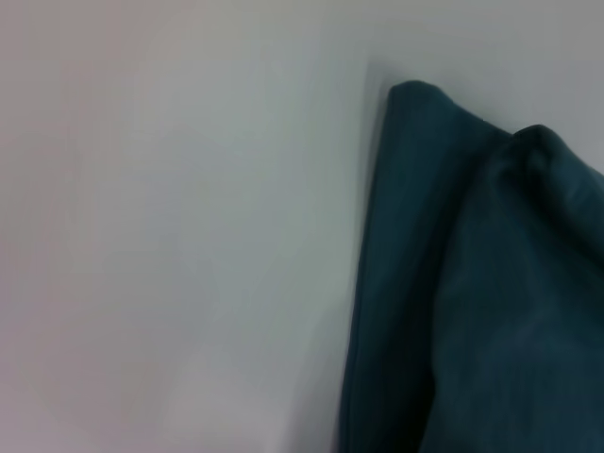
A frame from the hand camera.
Seen from the camera, the point at (492, 260) lies at a depth of 0.258 m.
The range from the camera to the point at (526, 97) is 0.303 m.
From where the picture was taken, the point at (511, 342) is about 0.249 m away.
The distance separating the point at (511, 342) and the point at (577, 79) is roughly 0.167 m.
